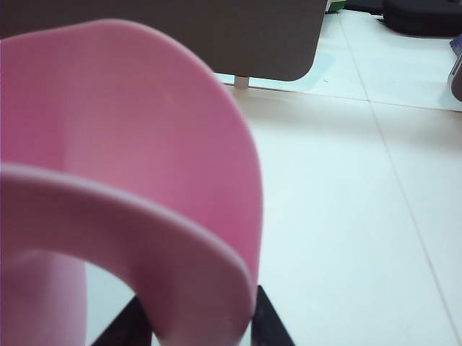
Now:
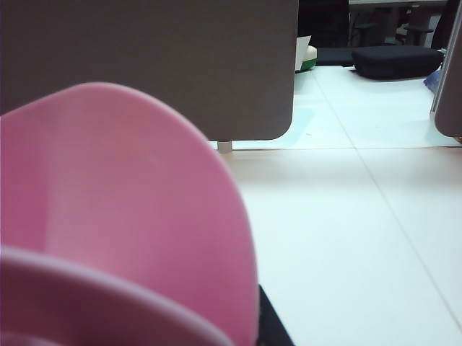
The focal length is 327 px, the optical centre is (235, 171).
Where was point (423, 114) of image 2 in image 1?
[441, 76]
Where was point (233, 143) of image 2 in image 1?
[250, 79]
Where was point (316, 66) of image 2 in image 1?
[343, 10]
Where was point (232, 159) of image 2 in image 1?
[247, 96]
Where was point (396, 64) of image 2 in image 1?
[426, 20]
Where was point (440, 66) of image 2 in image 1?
out of view
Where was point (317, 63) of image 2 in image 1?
[345, 7]
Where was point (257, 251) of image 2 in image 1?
[263, 183]
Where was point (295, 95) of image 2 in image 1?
[320, 39]
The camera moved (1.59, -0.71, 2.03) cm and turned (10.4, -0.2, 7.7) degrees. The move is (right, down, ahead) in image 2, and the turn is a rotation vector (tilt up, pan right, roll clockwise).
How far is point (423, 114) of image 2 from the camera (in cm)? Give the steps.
Same point in image 1: (441, 76)
Lens distortion: small
Corrected for the turn = (441, 76) rotated by (-10.4, 0.2, -7.7) degrees = (424, 112)
Parallax in y = 112 − 114 = -2 px, too small to triangulate
Estimated depth ≈ 61.3 cm
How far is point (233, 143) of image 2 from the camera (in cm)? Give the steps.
Same point in image 1: (250, 79)
Lens distortion: small
Corrected for the turn = (250, 79) rotated by (-10.4, 0.2, -7.7) degrees = (242, 139)
Parallax in x = 242 − 233 = 9 px, too small to triangulate
Estimated depth ≈ 54.0 cm
